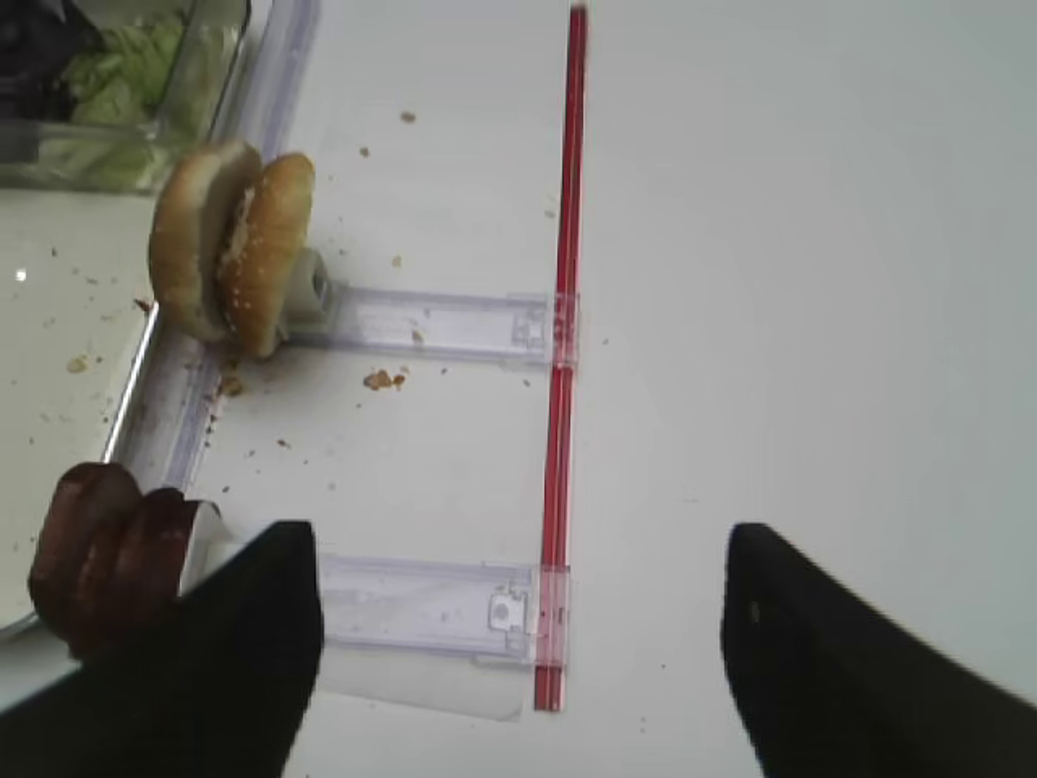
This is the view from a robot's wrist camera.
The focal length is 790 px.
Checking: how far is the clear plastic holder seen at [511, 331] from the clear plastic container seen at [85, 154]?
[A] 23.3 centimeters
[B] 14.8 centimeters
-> A
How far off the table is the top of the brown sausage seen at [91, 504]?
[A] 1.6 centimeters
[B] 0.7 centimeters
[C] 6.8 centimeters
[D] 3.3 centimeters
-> C
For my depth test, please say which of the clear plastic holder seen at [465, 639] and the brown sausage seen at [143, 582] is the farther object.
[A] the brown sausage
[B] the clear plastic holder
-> B
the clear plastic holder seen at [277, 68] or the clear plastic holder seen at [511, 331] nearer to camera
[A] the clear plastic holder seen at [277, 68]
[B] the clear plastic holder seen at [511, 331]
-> B
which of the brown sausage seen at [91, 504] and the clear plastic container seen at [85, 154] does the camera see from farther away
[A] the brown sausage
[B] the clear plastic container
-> B
